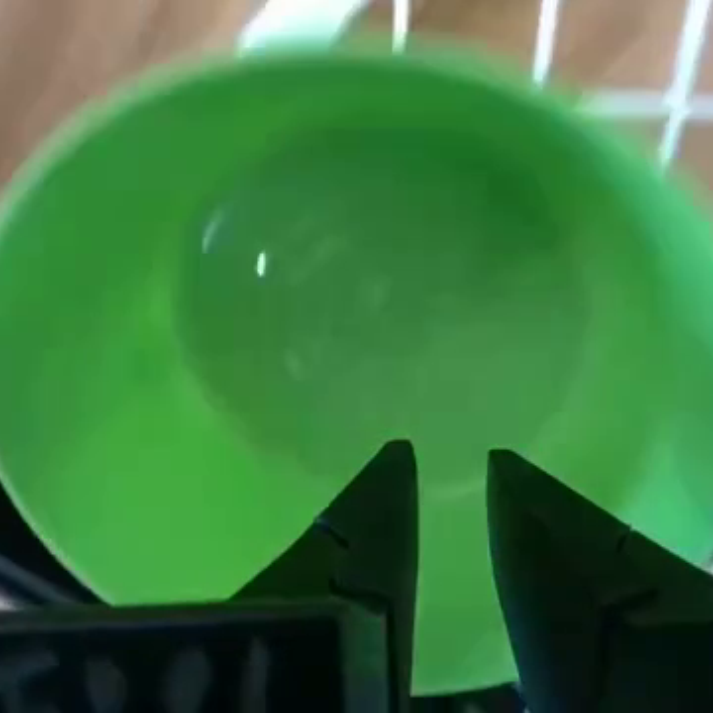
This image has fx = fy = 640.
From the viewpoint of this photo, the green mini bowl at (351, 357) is 5.7 inches away.
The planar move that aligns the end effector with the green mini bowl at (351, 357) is 0.8 inches left and 0.3 inches up.
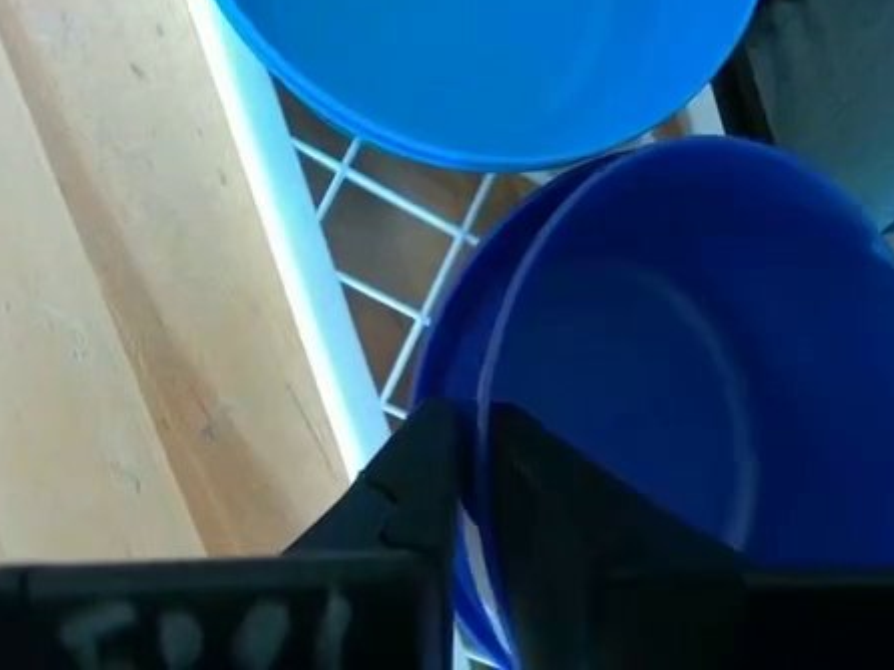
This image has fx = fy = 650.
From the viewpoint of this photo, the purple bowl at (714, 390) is 6.0 inches away.
